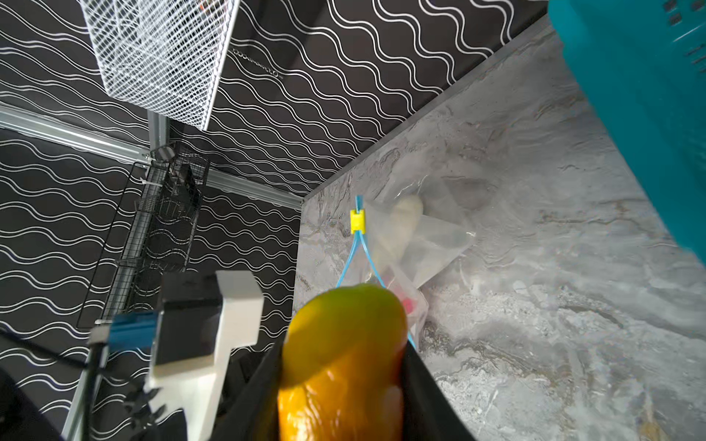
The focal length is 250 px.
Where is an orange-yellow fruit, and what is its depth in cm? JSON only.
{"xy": [339, 400], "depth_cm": 7.1}
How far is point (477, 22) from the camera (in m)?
0.33
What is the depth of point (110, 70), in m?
0.25
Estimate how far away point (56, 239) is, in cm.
50.4
